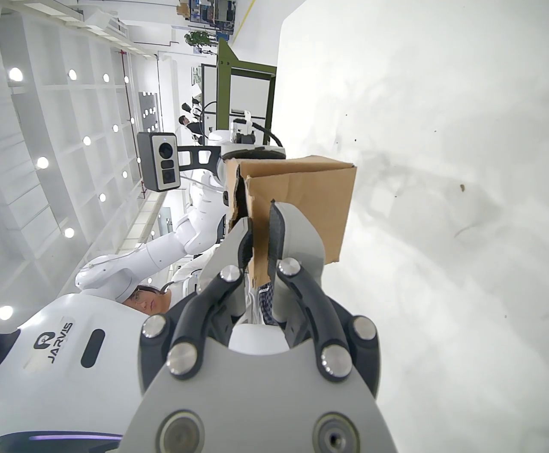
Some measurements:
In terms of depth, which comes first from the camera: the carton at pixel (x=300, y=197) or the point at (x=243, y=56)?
carton at pixel (x=300, y=197)

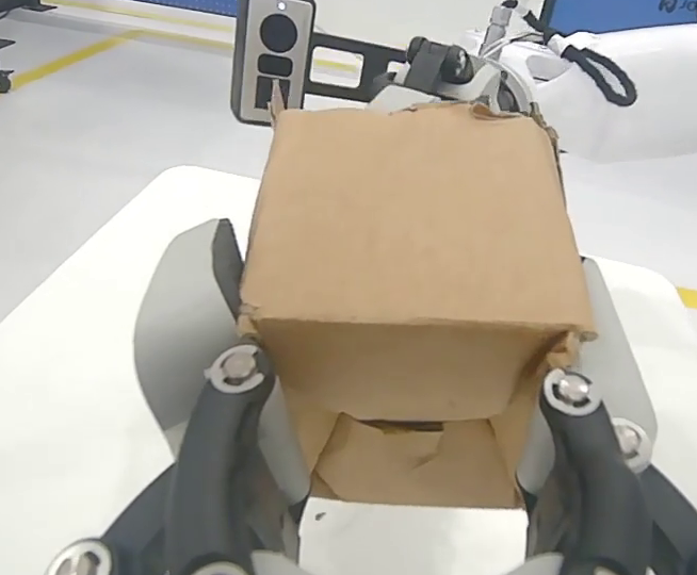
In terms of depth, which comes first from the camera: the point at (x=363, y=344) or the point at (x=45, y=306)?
point at (x=363, y=344)

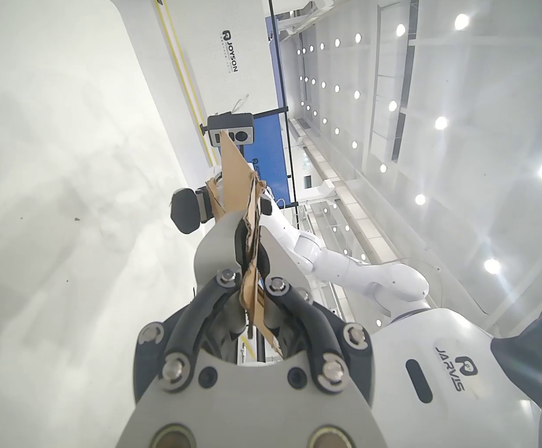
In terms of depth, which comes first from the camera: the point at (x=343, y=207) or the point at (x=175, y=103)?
point at (x=175, y=103)

